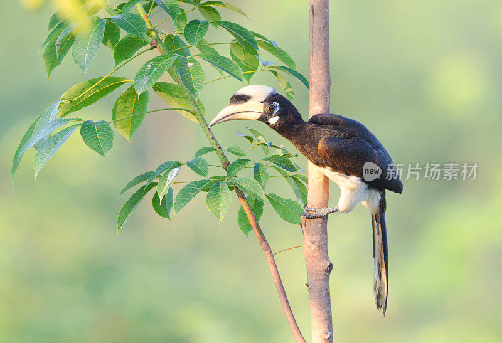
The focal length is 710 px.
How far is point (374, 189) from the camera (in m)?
1.491
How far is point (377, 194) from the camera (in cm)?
150.8
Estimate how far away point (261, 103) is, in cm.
140.3
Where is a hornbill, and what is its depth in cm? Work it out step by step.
Pixel: (333, 160)
Opposite edges: (260, 84), (388, 286)
Span in pixels = sqrt((388 - 260)**2 + (286 - 84)**2) = 239 px
Actual span ~ 48.0 cm
Depth = focal length * actual span / span in pixels = 710 * 48.0 / 239 = 142.6 cm
